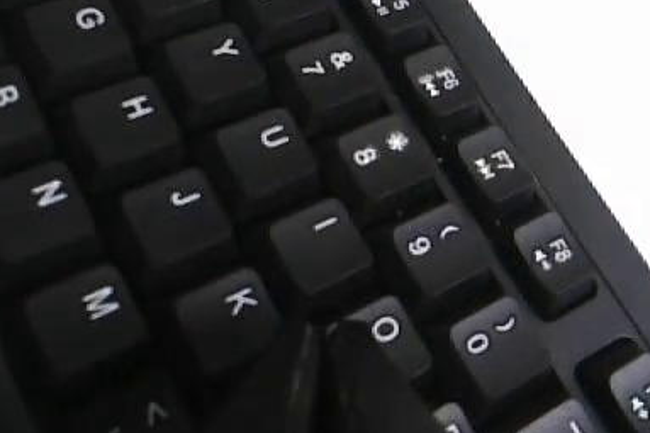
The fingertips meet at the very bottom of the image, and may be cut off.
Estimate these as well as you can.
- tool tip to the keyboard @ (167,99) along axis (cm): 4.1
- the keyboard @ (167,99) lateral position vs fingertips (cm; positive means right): -2.6
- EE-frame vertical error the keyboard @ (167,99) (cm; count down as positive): -3.8
